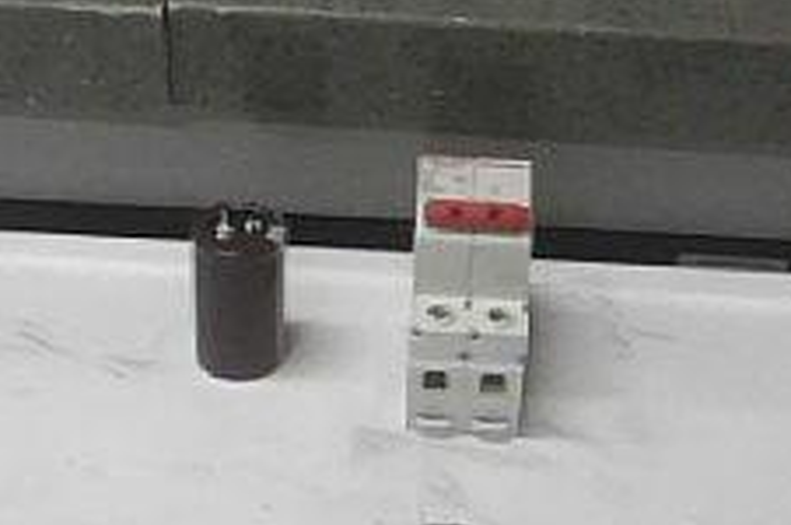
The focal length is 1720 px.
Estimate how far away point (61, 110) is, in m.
0.602
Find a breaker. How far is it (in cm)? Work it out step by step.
Pixel: (463, 365)
Edges: (464, 433), (478, 157)
Size in the image = √((478 - 464)² + (433 - 157)²) = 276 px
Physical size ≈ 8.6 cm
Distance from the camera = focal length · physical size / size in the image = 1720 · 8.6 / 276 = 53.6 cm
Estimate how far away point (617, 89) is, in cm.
56.8
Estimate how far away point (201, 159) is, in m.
0.606
